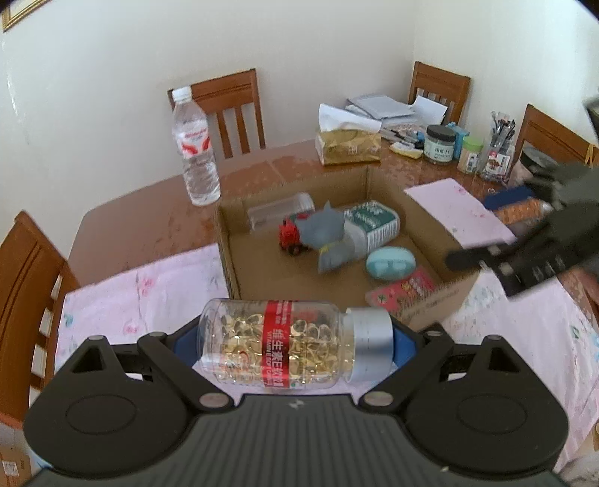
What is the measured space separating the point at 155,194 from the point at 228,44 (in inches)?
32.65

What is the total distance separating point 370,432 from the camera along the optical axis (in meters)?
0.048

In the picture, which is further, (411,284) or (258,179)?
(258,179)

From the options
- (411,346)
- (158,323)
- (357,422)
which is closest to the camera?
(357,422)

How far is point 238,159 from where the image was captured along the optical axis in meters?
0.620

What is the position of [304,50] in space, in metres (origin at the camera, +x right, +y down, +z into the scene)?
(0.035, -0.929, 1.042)

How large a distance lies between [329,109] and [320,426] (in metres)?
0.553

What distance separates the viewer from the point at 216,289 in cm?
35.1

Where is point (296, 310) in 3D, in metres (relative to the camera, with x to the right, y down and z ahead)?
(0.000, 0.026, 0.122)

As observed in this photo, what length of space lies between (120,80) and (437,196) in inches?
47.67

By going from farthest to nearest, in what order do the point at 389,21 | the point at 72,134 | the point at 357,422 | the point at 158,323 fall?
1. the point at 389,21
2. the point at 72,134
3. the point at 158,323
4. the point at 357,422

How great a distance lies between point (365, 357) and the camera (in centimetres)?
10.9

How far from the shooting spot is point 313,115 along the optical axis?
128.6 centimetres

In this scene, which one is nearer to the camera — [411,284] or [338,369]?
[338,369]

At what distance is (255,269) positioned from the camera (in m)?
0.354

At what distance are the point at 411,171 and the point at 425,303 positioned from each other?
39.5 cm

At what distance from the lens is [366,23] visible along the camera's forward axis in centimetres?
101.8

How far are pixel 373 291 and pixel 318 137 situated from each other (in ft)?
1.267

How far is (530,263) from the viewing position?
0.107 m

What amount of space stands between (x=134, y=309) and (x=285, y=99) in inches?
46.33

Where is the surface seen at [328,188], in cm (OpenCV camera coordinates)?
(4.9, -9.5, 41.4)

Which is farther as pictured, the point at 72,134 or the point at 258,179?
the point at 72,134

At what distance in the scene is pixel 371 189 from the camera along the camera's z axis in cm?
43.4
